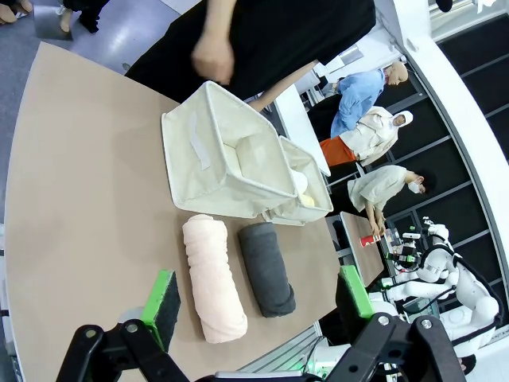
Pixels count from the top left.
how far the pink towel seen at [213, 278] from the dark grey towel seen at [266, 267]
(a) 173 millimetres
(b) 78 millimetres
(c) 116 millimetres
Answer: a
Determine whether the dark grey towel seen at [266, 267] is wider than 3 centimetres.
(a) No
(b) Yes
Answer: b
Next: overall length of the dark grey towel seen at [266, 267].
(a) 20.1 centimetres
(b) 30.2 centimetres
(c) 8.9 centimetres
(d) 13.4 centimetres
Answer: a
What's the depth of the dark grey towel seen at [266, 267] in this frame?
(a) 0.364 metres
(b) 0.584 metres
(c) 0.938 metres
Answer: b
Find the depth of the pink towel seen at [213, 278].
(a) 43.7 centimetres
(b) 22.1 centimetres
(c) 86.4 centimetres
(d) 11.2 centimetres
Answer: a
